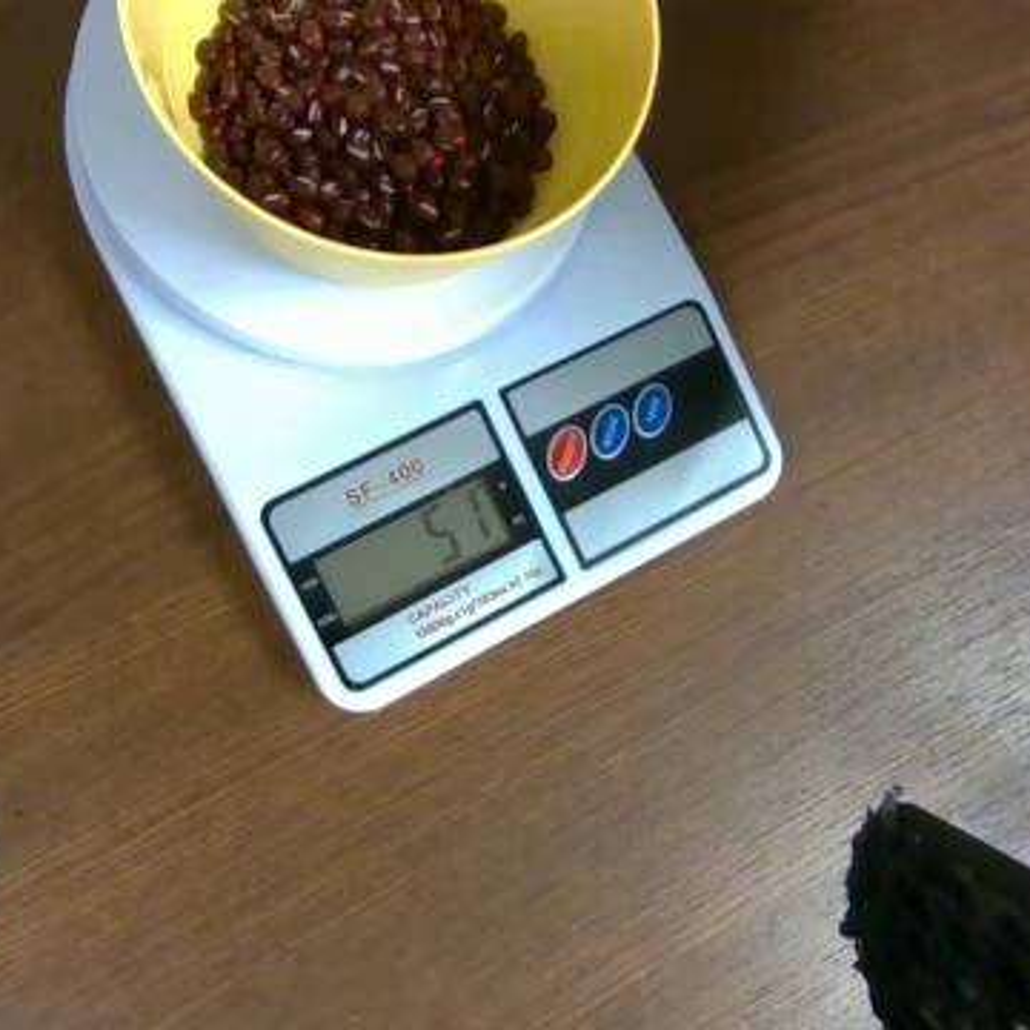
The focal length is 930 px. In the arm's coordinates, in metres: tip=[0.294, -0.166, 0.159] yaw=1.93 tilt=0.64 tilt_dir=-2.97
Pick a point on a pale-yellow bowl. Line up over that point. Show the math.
Pale-yellow bowl: pixel (610, 81)
Where the gripper would land: (347, 740)
Error right in the picture ≈ 0.055 m
Error up in the picture ≈ 0.161 m
Picture right, in the arm's axes = (cos(yaw), sin(yaw)) = (cos(1.93), sin(1.93)) = (-0.352, 0.936)
Picture up, in the arm's axes = (-sin(yaw), cos(yaw)) = (-0.936, -0.352)
Move = error right × picture right + error up × picture up = 0.055 × (-0.352, 0.936) + 0.161 × (-0.936, -0.352) = (-0.170, -0.005) m
Target = tip + move = (0.294, -0.166) + (-0.170, -0.005) = (0.124, -0.171) m
Distance to move = √((-0.170)² + (-0.005)²) = 0.170 m
Lined up to begin with (within 0.02 m)? 0.170 ≥ 0.02, so no
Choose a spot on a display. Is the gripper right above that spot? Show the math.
Display: pixel (444, 533)
Where the gripper would land: (347, 740)
Error right in the picture ≈ 0.023 m
Error up in the picture ≈ 0.056 m
Picture right, in the arm's axes = (cos(yaw), sin(yaw)) = (cos(1.93), sin(1.93)) = (-0.352, 0.936)
Picture up, in the arm's axes = (-sin(yaw), cos(yaw)) = (-0.936, -0.352)
Move = error right × picture right + error up × picture up = 0.023 × (-0.352, 0.936) + 0.056 × (-0.936, -0.352) = (-0.061, 0.002) m
Target = tip + move = (0.294, -0.166) + (-0.061, 0.002) = (0.233, -0.164) m
Distance to move = √((-0.061)² + 0.002²) = 0.061 m
Lined up (within 0.02 m)? 0.061 ≥ 0.02, so no
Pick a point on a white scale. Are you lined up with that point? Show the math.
White scale: pixel (482, 430)
Where the gripper would land: (347, 740)
Error right in the picture ≈ 0.033 m
Error up in the picture ≈ 0.085 m
Picture right, in the arm's axes = (cos(yaw), sin(yaw)) = (cos(1.93), sin(1.93)) = (-0.352, 0.936)
Picture up, in the arm's axes = (-sin(yaw), cos(yaw)) = (-0.936, -0.352)
Move = error right × picture right + error up × picture up = 0.033 × (-0.352, 0.936) + 0.085 × (-0.936, -0.352) = (-0.091, 0.001) m
Target = tip + move = (0.294, -0.166) + (-0.091, 0.001) = (0.203, -0.165) m
Distance to move = √((-0.091)² + 0.001²) = 0.091 m
Lined up (within 0.02 m)? 0.091 ≥ 0.02, so no
